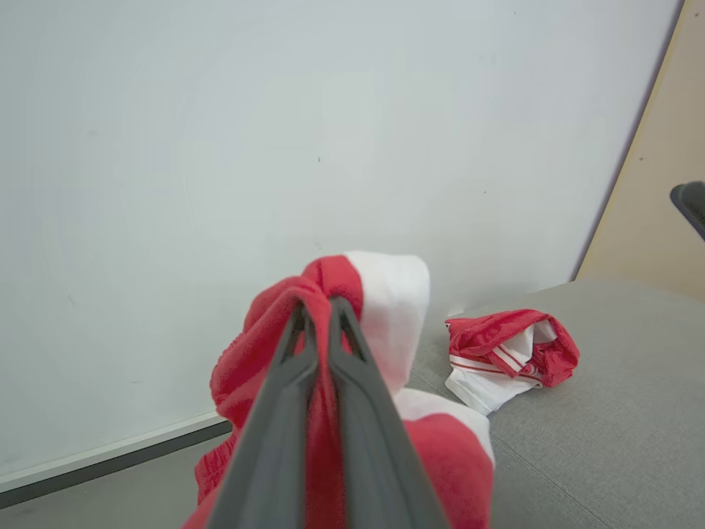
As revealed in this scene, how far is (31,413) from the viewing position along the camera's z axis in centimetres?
47.9

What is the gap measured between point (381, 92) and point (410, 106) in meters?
0.086

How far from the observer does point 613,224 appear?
1450 millimetres

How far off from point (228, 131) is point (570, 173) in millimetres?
1213

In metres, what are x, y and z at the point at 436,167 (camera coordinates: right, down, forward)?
(0.194, -0.227, 0.870)

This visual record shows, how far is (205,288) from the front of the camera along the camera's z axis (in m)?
0.604

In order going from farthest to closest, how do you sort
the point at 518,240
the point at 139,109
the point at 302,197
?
1. the point at 518,240
2. the point at 302,197
3. the point at 139,109

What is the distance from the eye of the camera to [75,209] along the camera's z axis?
44.3 centimetres

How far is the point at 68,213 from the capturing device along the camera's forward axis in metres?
0.439

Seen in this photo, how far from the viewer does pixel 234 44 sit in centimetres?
51.0

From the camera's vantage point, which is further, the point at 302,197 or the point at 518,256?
the point at 518,256

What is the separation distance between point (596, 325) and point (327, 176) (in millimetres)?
621

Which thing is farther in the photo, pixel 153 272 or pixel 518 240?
pixel 518 240

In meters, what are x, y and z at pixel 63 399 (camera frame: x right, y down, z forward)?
(-0.461, 0.215, 0.505)

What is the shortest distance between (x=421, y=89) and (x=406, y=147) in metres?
0.115

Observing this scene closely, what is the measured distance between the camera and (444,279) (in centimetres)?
106.4

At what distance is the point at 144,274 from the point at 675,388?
2.813 feet

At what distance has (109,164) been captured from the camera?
1.492 ft

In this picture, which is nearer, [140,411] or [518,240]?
[140,411]

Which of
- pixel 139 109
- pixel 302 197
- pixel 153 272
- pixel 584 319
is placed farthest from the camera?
pixel 584 319

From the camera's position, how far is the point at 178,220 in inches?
21.15

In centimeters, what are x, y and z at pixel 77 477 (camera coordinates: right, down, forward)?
(-48.4, 37.7, 55.0)

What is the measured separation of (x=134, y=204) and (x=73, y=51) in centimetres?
19.8
